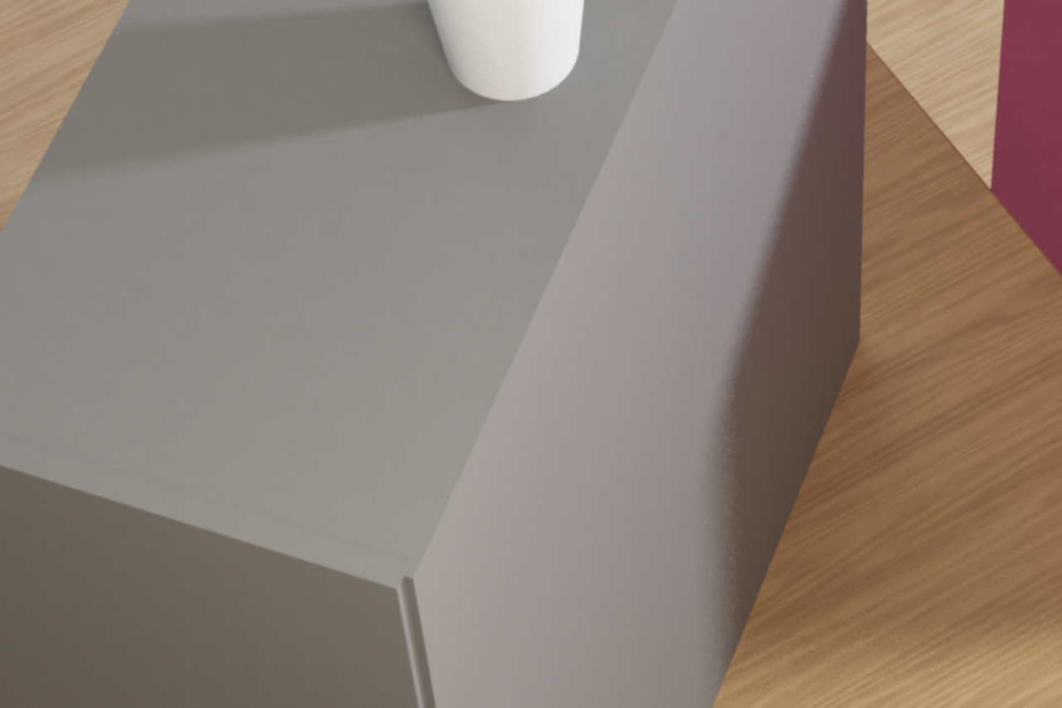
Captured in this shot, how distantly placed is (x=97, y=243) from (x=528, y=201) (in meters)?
0.15

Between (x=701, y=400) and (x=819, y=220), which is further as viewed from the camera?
(x=819, y=220)

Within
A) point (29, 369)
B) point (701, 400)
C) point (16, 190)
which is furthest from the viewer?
point (16, 190)

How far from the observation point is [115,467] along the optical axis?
1255 millimetres

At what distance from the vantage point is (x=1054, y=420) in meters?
1.89

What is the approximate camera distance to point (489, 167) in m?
1.31

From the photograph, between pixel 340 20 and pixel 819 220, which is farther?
pixel 819 220

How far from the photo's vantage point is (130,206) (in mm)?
1313

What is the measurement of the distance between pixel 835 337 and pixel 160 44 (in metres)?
0.58

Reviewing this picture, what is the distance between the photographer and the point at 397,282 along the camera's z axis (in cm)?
128.9

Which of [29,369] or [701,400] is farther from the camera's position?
[701,400]

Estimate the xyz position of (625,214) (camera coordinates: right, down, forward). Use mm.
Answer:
(34, -51, 1362)

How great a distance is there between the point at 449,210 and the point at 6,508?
184 millimetres

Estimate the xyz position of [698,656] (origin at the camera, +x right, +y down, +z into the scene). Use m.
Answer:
(0.078, 0.141, 1.740)

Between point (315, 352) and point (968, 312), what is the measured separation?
2.361 ft

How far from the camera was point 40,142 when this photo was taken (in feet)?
9.49

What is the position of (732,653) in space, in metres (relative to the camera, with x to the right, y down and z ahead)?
(0.098, 0.146, 1.824)

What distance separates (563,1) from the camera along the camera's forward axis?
1286 millimetres

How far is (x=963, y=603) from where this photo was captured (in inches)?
72.32

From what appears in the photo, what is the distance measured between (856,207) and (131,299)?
1.958ft

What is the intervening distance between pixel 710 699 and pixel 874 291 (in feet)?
0.85

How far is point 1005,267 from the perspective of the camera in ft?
6.38

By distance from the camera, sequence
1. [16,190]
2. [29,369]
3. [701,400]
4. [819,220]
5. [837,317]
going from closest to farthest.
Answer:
[29,369] < [701,400] < [819,220] < [837,317] < [16,190]
